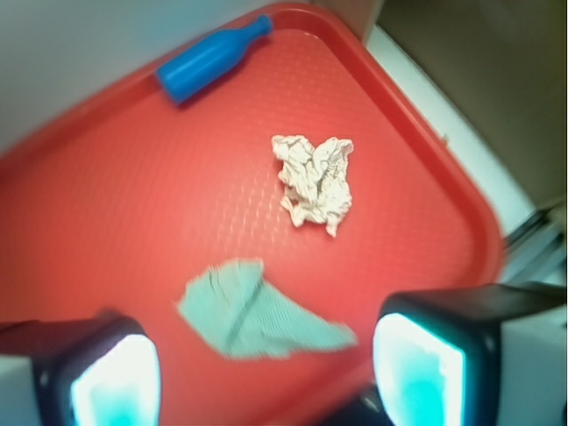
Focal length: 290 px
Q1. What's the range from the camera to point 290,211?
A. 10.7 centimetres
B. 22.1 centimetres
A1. B. 22.1 centimetres

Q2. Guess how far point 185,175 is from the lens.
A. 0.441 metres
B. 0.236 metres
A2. B. 0.236 metres

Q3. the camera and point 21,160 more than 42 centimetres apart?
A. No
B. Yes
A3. A. No

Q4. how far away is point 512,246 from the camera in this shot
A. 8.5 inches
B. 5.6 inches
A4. A. 8.5 inches

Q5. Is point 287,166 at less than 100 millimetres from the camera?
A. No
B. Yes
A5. A. No

